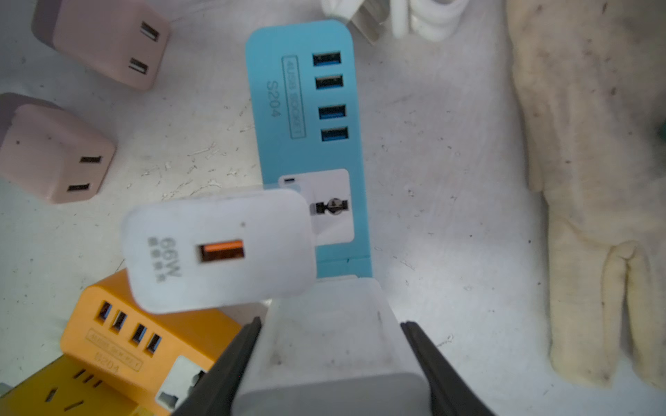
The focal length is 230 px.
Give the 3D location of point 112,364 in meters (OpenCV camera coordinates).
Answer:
(-0.123, 0.085, 0.132)

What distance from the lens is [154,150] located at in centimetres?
14.7

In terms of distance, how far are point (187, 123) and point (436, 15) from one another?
145 mm

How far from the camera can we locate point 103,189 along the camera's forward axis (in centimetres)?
15.2

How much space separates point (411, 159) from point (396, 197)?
0.073 feet

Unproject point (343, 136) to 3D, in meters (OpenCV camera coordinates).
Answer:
(0.007, -0.030, 0.113)

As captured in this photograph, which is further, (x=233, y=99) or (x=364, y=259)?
(x=233, y=99)

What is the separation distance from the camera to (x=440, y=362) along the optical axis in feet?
0.237

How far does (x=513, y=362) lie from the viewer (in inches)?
5.98

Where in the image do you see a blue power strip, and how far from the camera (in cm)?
[306, 151], 11.1 cm

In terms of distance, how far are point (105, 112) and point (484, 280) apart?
25.8 cm

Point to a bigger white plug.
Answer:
[332, 345]

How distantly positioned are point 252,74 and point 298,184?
0.167 feet

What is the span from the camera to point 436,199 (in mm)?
142

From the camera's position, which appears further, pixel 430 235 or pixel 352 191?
pixel 430 235

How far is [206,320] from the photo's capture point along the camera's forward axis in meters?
0.146

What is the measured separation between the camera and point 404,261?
0.147 meters

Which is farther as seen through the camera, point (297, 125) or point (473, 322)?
point (473, 322)

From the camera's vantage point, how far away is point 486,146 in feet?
0.447
